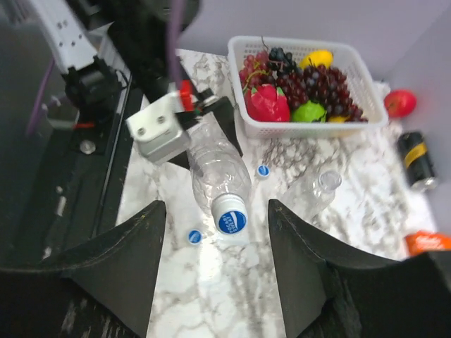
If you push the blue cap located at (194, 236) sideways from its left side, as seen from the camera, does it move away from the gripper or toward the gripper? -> toward the gripper
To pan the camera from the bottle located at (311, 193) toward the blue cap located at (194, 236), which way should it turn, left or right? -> left
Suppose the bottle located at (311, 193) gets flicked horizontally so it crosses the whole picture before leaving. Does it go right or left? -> left
